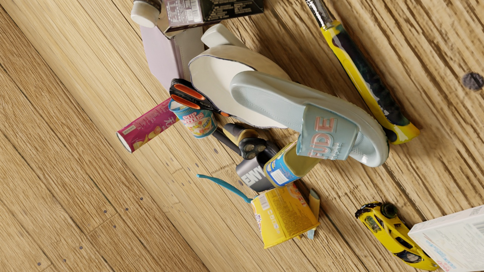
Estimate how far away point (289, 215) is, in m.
0.72
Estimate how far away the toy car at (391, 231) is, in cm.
59.4
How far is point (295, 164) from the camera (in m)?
0.60
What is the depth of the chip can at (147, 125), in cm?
94.4
